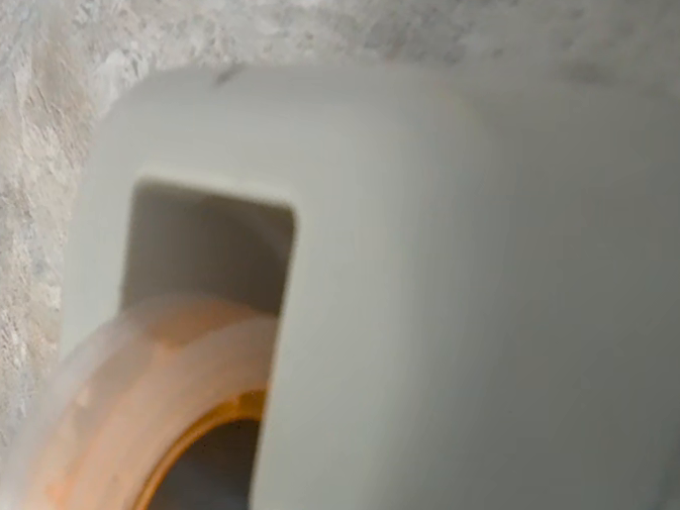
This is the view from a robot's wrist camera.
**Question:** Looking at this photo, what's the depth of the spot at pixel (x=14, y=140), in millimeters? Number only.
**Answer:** 180

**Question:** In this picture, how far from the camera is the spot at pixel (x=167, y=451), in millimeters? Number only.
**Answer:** 65

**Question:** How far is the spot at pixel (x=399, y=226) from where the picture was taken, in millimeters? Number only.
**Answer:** 55

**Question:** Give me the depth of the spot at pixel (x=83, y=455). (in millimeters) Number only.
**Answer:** 61

